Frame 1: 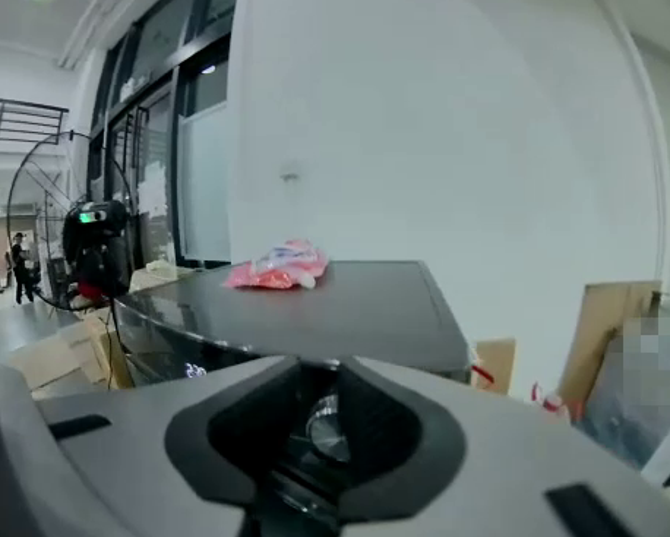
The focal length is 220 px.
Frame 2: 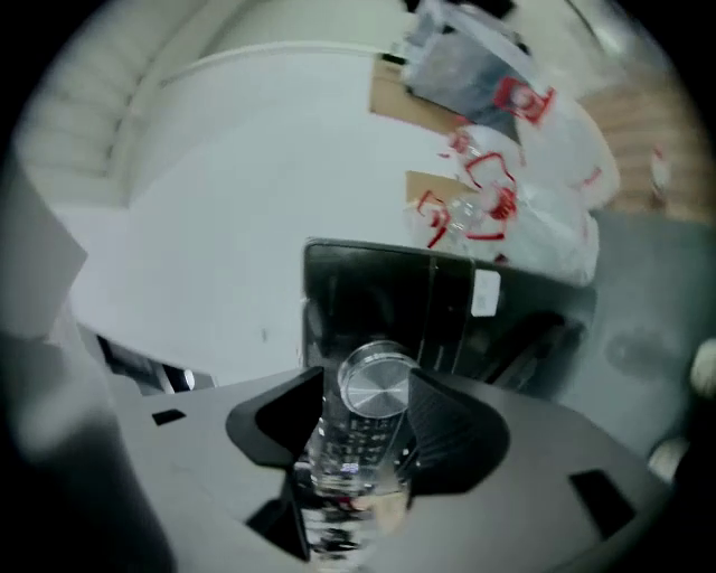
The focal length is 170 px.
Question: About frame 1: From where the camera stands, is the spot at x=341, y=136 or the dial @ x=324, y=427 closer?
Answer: the dial @ x=324, y=427

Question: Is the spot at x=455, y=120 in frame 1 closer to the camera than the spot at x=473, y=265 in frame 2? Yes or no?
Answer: no

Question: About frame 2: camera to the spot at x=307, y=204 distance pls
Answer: about 75.5cm

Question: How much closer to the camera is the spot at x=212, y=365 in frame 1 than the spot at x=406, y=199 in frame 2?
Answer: 60.7cm

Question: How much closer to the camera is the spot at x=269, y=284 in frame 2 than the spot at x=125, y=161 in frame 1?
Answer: 85.3cm

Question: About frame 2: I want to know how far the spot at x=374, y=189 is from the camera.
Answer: about 79.3cm

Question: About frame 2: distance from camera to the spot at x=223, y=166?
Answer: about 62.1cm

